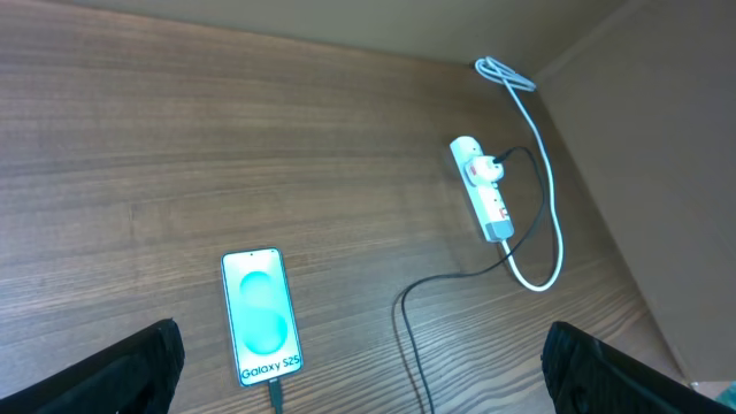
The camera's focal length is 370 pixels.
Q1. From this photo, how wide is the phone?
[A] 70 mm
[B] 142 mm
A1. A

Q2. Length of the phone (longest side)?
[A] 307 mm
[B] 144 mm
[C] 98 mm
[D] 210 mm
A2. B

